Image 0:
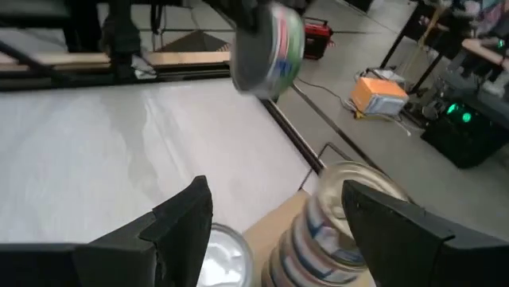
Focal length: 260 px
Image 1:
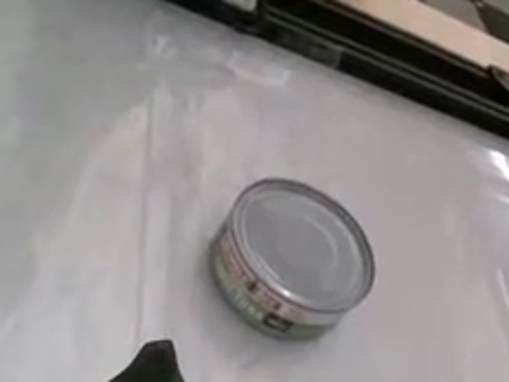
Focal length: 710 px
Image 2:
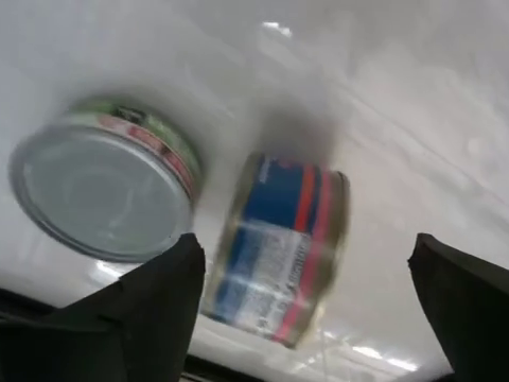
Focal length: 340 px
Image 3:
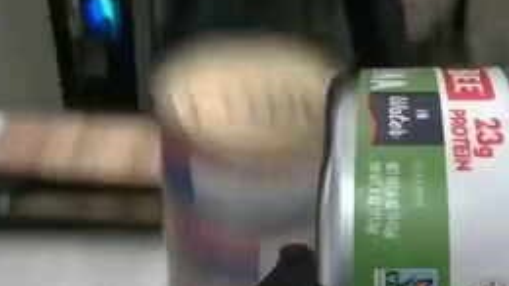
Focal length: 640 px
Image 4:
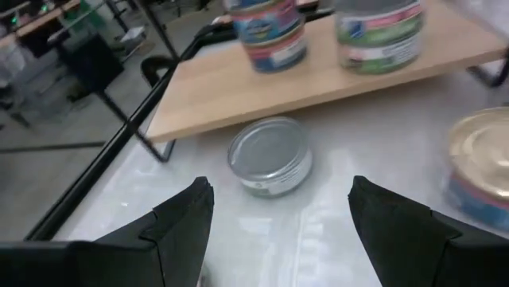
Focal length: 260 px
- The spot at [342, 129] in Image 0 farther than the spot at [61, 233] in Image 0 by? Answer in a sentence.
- Seen from the camera, the spot at [342, 129] in Image 0 lies further off than the spot at [61, 233] in Image 0 by about 191.4 centimeters.
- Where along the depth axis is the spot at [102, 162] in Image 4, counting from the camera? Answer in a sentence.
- From where the picture was taken, the spot at [102, 162] in Image 4 is about 38.8 centimeters away.
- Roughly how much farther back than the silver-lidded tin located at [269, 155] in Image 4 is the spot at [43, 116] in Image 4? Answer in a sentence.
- Along the viewing axis, the spot at [43, 116] in Image 4 lies beyond the silver-lidded tin located at [269, 155] in Image 4 by 272.2 centimeters.
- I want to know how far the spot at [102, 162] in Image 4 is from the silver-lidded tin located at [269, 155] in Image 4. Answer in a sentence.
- distance from the spot at [102, 162] in Image 4 to the silver-lidded tin located at [269, 155] in Image 4 is roughly 27.9 centimeters
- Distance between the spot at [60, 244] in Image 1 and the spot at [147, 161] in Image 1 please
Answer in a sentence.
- The direct distance between the spot at [60, 244] in Image 1 and the spot at [147, 161] in Image 1 works out to 8.2 centimeters.
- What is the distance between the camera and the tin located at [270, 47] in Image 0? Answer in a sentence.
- Along the camera's viewing axis, the tin located at [270, 47] in Image 0 is 23.2 centimeters out.
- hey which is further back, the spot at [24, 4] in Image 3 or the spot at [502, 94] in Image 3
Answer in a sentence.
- Ranking the spot at [24, 4] in Image 3 and the spot at [502, 94] in Image 3 by depth, the farther comes out as the spot at [24, 4] in Image 3.
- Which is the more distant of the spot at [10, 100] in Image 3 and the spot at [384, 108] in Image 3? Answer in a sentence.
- Seen from the camera, of the spot at [10, 100] in Image 3 and the spot at [384, 108] in Image 3 the further one is the spot at [10, 100] in Image 3.
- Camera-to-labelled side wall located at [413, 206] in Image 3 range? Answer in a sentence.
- The image puts the labelled side wall located at [413, 206] in Image 3 at a depth of 8.4 centimeters.
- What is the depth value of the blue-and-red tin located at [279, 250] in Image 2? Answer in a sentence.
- The blue-and-red tin located at [279, 250] in Image 2 is at a depth of 10.6 centimeters.
